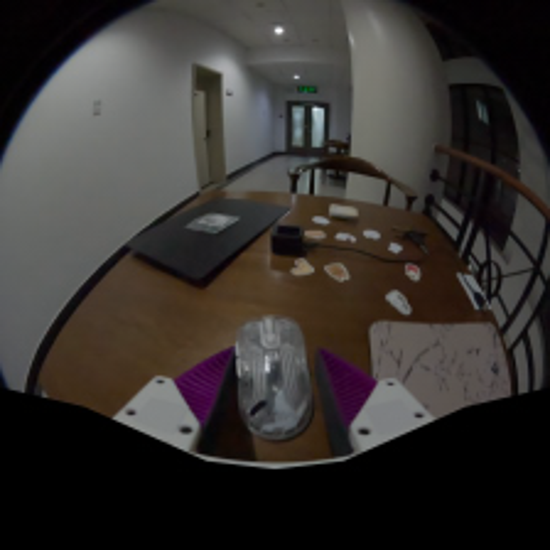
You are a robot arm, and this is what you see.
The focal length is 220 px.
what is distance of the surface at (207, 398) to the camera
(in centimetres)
Somewhere near 9.8 cm.
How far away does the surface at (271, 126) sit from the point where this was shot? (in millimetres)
I'd estimate 5409 mm.
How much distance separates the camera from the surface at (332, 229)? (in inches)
Roughly 16.8 in from the viewpoint.
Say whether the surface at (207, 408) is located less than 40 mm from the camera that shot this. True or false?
False
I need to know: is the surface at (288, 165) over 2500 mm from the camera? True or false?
True
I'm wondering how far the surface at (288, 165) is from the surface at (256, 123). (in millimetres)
Roughly 1383 mm.
